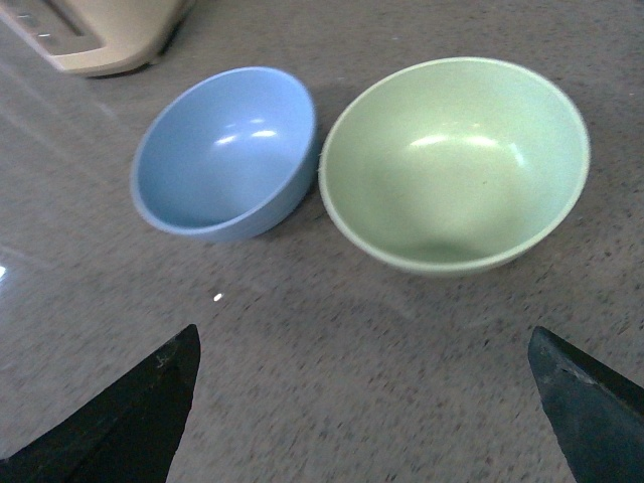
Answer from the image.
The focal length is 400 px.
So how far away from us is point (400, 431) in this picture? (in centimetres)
21 cm

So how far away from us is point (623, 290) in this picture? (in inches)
8 in

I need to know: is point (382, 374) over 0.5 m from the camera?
no

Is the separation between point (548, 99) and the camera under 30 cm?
yes

